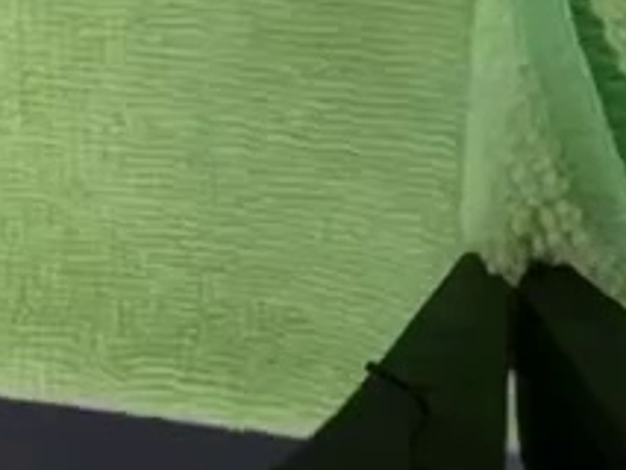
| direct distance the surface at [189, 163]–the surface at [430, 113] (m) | 0.036 |
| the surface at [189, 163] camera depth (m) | 0.139 |
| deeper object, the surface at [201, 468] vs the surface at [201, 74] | surface at [201, 468] |
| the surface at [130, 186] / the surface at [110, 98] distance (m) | 0.013 |
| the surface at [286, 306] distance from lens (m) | 0.140 |
